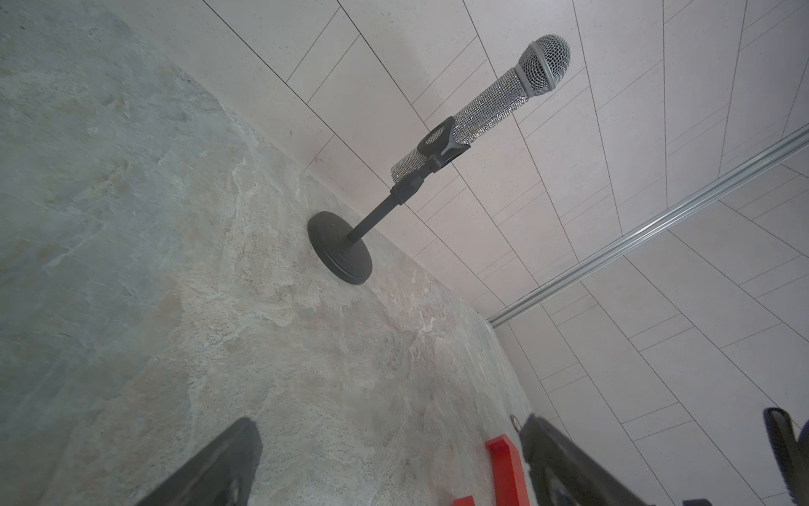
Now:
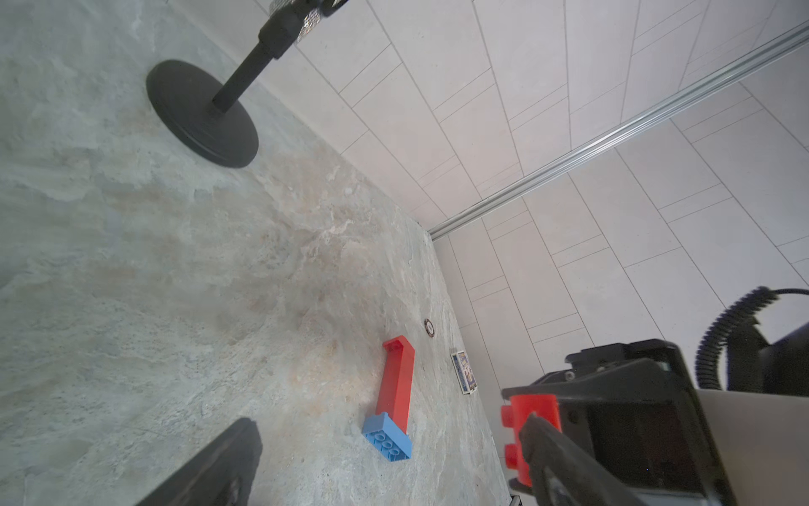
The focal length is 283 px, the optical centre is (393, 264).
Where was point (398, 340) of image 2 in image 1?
[503, 440]
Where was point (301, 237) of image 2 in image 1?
[406, 338]
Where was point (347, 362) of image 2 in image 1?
[463, 465]
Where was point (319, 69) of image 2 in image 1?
hidden
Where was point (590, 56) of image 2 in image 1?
[627, 162]
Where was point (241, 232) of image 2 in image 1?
[372, 339]
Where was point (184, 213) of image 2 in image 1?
[340, 327]
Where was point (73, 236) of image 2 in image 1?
[290, 354]
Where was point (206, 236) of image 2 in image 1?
[354, 345]
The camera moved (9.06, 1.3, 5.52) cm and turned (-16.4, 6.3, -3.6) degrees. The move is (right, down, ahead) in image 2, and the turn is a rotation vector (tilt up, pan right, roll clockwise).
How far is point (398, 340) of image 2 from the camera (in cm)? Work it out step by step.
Same point in image 1: (503, 440)
Lens distortion: small, but non-square pixels can throw off triangulation
Depth by eye ≈ 42.4 cm
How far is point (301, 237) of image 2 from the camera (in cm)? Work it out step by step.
Same point in image 1: (406, 338)
Lens distortion: small
Corrected for the turn = (406, 338) rotated by (16.4, -6.3, 3.6) degrees = (373, 255)
Shift in x = 373 − 301 = 72 px
Pixels from centre = 373 − 393 = -20 px
Depth = (focal length × move right − pixels from centre × move ahead) ÷ shift = (283 × 9.06 − (-20) × 5.52) ÷ 72 = (2563.98 − (-110.4)) ÷ 72 = 2674.38 ÷ 72 = 37.1 cm
